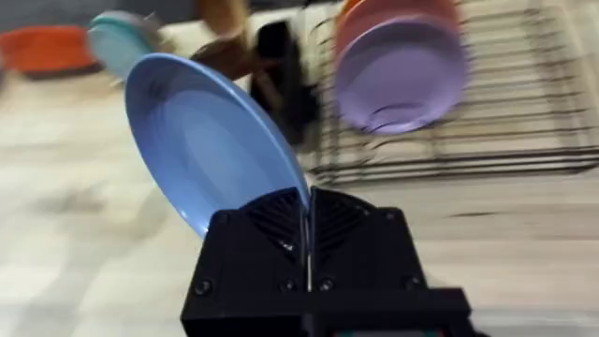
How far does pixel (x=31, y=256) lie from the point of view of this shot? I need it in centimeters.
Its depth is about 55.5 centimetres.
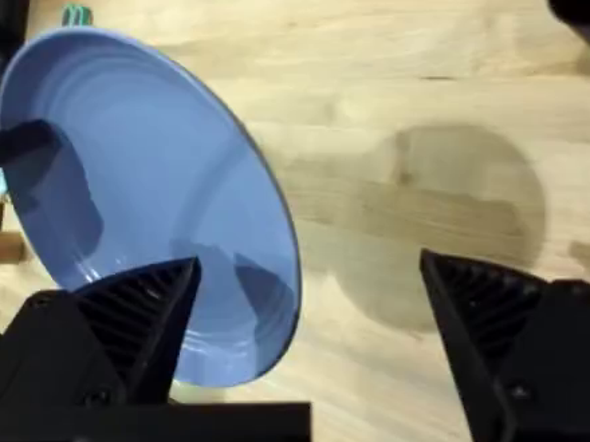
How far does pixel (x=405, y=220) lie from the point of view of this shot? I need it in centimeters.
Its depth is about 41.1 centimetres.
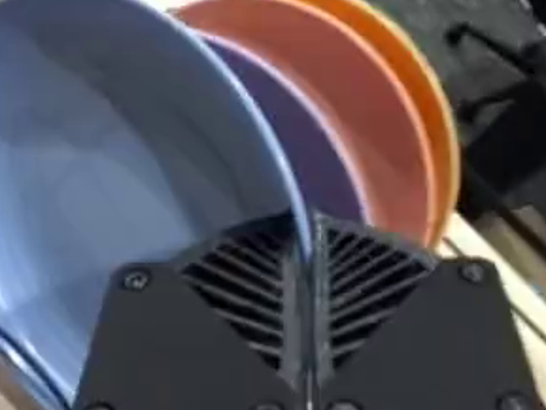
How far does pixel (x=529, y=95) lie from the point of view of this shot? I need it in centimeters.
Its depth is about 146.3 centimetres.
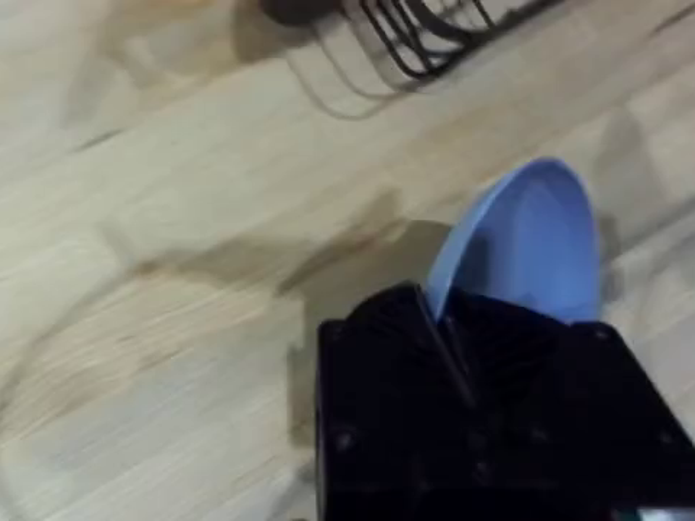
How far does pixel (x=374, y=171) lie from the point of view of this shot? I need it in centimeters.
Its depth is about 34.5 centimetres.
